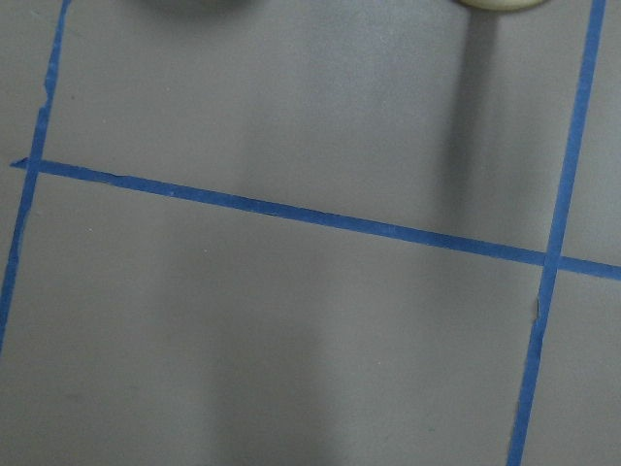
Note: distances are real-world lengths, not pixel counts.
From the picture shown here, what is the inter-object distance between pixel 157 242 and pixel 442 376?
9.31 inches

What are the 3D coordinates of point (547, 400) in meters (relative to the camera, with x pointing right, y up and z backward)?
(0.172, -0.123, -0.327)

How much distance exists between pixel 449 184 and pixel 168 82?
228mm

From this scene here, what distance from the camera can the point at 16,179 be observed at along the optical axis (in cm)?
35.1

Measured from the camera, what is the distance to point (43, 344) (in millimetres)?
348

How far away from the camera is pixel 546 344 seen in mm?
327

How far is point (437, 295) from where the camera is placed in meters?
0.332

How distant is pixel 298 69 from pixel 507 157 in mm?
169

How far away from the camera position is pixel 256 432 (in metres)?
0.337

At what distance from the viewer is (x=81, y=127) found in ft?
1.143

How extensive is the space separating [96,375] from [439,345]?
26.1 cm

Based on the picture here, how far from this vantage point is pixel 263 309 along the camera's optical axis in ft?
1.110

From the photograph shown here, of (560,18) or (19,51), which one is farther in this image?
(19,51)

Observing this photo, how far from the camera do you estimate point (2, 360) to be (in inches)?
13.75

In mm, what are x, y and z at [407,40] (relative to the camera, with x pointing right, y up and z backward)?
(71, 143, -336)

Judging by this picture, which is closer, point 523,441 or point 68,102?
point 523,441

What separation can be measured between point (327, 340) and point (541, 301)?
0.159 metres

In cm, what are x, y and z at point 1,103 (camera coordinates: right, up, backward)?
(-24.5, 10.1, -35.2)

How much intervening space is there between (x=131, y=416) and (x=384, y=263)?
0.741ft

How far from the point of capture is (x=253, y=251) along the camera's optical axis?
13.37 inches
